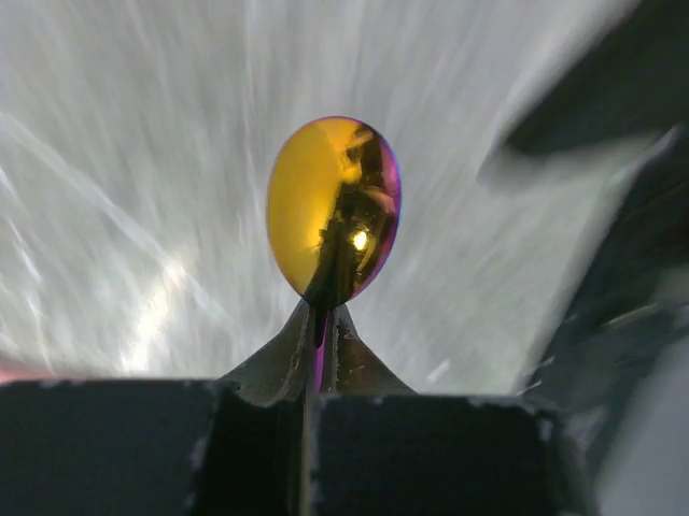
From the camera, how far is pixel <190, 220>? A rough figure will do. The depth is 0.27 m.
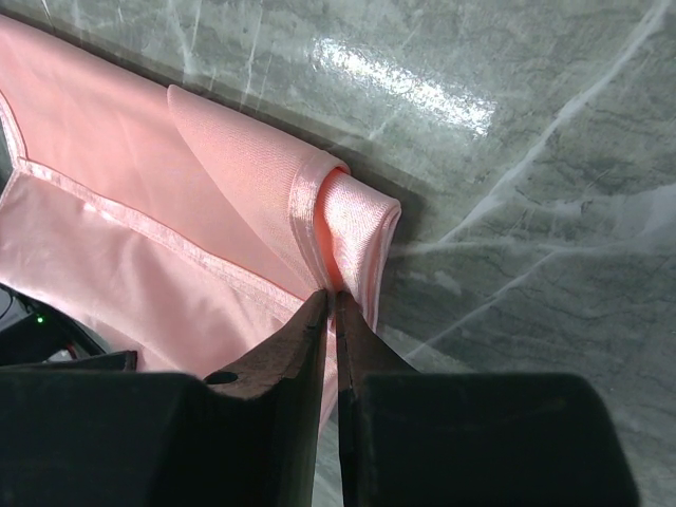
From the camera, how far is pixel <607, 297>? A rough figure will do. The depth is 0.10 m.
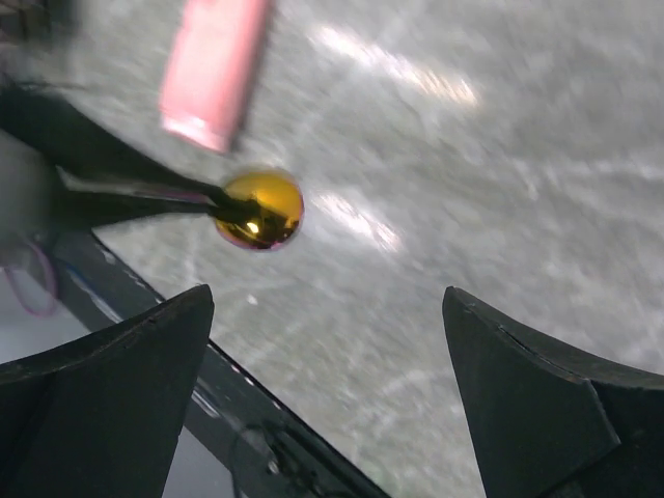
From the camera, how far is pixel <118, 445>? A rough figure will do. The depth is 0.09 m.
